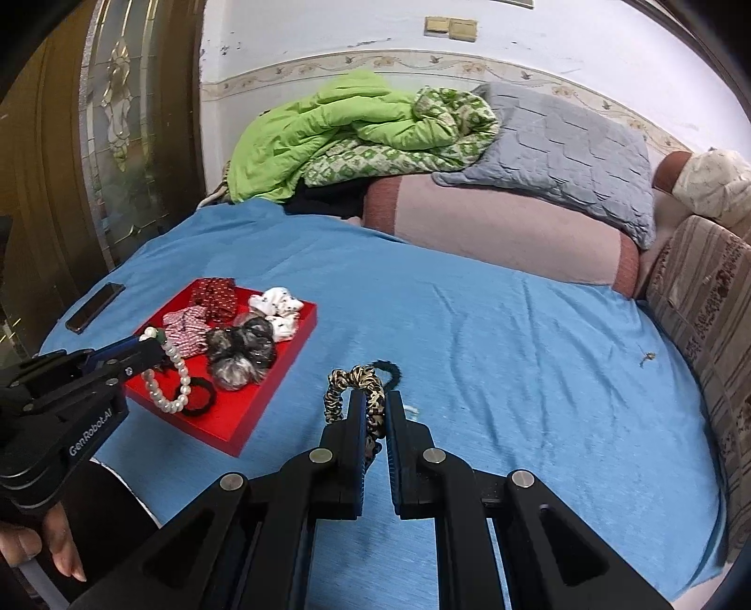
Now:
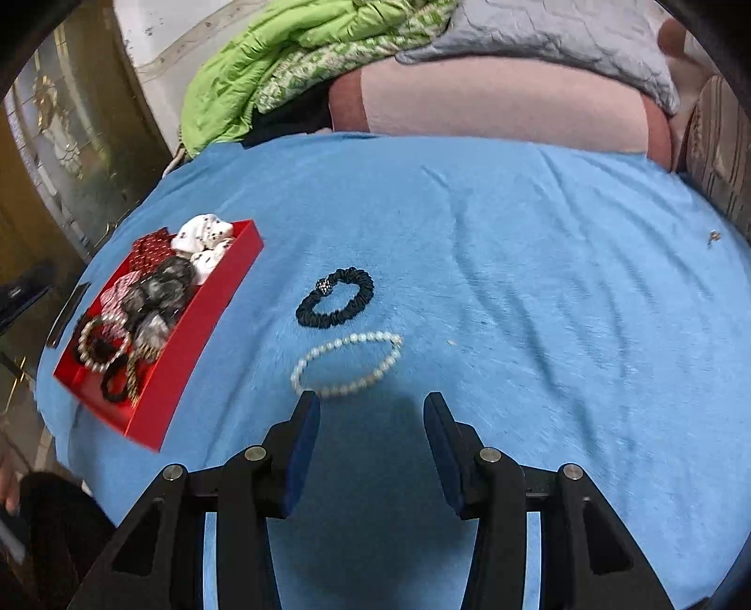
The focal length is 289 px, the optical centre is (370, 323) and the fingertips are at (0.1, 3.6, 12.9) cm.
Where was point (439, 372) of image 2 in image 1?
[436, 431]
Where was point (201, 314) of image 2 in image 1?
[280, 367]
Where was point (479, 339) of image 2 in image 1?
[459, 417]
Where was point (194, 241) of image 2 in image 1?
[270, 306]
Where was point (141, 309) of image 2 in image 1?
[227, 348]
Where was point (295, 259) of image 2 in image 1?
[343, 343]
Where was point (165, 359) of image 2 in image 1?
[260, 394]
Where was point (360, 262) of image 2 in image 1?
[389, 356]
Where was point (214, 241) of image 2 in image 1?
[287, 312]
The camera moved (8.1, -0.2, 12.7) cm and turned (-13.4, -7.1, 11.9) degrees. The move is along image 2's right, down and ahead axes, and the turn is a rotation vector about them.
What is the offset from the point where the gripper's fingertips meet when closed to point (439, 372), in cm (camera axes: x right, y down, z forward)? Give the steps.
Match in image 1: (436, 431)
Lens distortion: too large to triangulate
Estimated depth ≈ 16.8 cm
Right of the camera ≈ 4.2 cm
Down from the camera ≈ 2.9 cm
Offset = (right, down, depth) − fingertips = (4.2, 2.9, 16.8) − (0.1, 3.6, 12.9) = (4.1, -0.7, 3.9) cm
Would closing now pinch that exact spot? no
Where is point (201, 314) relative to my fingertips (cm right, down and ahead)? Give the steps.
Match in image 1: (280, 367)
Lens distortion: too large to triangulate
Estimated depth ≈ 21.2 cm
Right of the camera ≈ -14.1 cm
Down from the camera ≈ -0.8 cm
Offset = (right, down, depth) − fingertips = (-14.1, -0.8, 21.2) − (0.1, 3.6, 12.9) = (-14.2, -4.4, 8.3) cm
Would closing now pinch that exact spot? no
